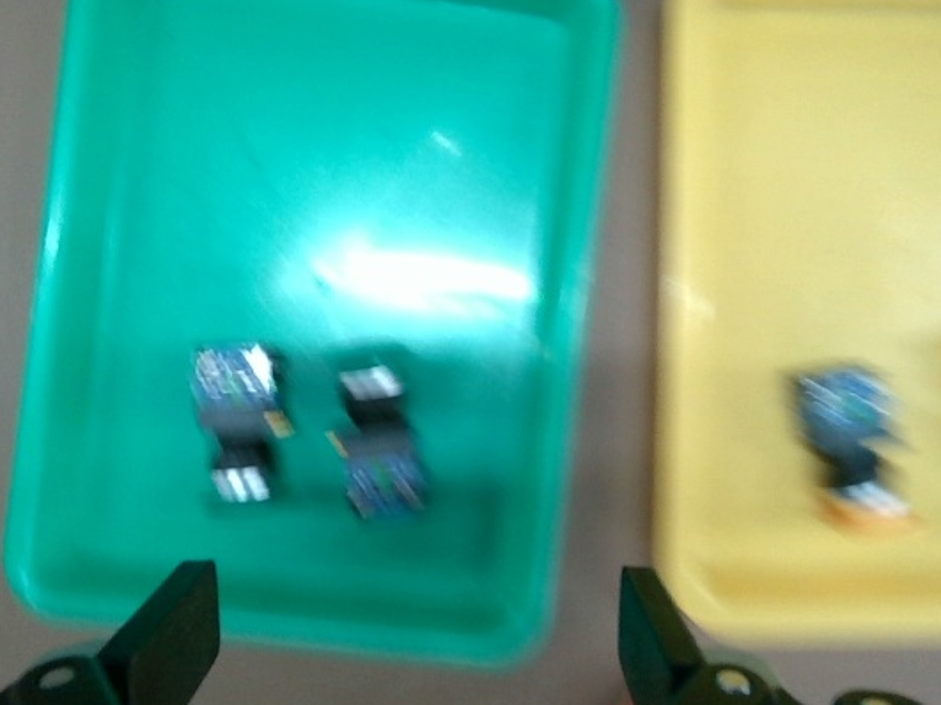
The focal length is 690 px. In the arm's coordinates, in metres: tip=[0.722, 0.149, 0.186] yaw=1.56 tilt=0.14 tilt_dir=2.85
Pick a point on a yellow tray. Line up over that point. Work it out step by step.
Yellow tray: at (849, 75)
Spot straight below the gripper: (432, 457)
Gap right in the picture ≈ 0.216 m
Gap up in the picture ≈ 0.194 m
Picture right, in the arm's axes = (cos(yaw), sin(yaw)) = (cos(1.56), sin(1.56)) = (0.011, 1.000)
Picture up, in the arm's axes = (-sin(yaw), cos(yaw)) = (-1.000, 0.011)
Move = gap right × picture right + gap up × picture up = 0.216 × (0.011, 1.000) + 0.194 × (-1.000, 0.011) = (-0.192, 0.218) m
Goal = tip + move = (0.722, 0.149) + (-0.192, 0.218) = (0.530, 0.367) m
Length of the move = √((-0.192)² + 0.218²) = 0.290 m
Lined up to begin with (within 0.02 m)? 0.290 ≥ 0.02, so no
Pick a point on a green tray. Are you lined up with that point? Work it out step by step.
Green tray: at (330, 144)
Spot straight below the gripper: (432, 457)
Gap right in the picture ≈ -0.050 m
Gap up in the picture ≈ 0.157 m
Picture right, in the arm's axes = (cos(yaw), sin(yaw)) = (cos(1.56), sin(1.56)) = (0.011, 1.000)
Picture up, in the arm's axes = (-sin(yaw), cos(yaw)) = (-1.000, 0.011)
Move = gap right × picture right + gap up × picture up = -0.050 × (0.011, 1.000) + 0.157 × (-1.000, 0.011) = (-0.158, -0.048) m
Goal = tip + move = (0.722, 0.149) + (-0.158, -0.048) = (0.564, 0.101) m
Length of the move = √((-0.158)² + (-0.048)²) = 0.165 m
Lined up (within 0.02 m)? 0.165 ≥ 0.02, so no
